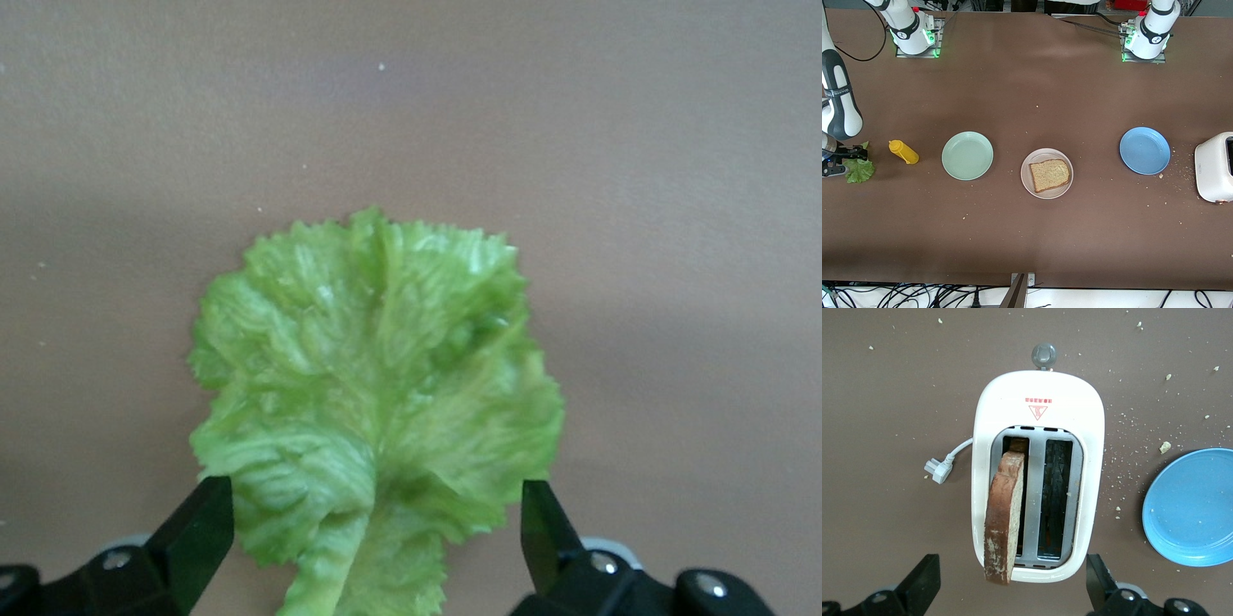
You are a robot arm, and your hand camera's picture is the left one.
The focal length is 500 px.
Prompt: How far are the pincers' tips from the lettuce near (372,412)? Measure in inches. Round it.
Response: Estimated at 1 inch.

